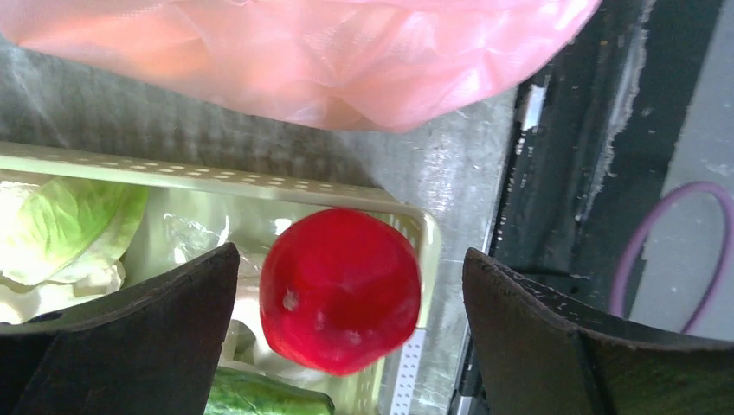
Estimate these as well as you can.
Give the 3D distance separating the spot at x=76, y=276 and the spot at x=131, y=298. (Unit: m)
0.14 meters

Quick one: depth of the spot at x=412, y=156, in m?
0.25 meters

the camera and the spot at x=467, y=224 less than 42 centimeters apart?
Yep

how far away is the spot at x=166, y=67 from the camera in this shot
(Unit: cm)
17 centimeters

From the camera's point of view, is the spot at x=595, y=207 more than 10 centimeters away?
Yep

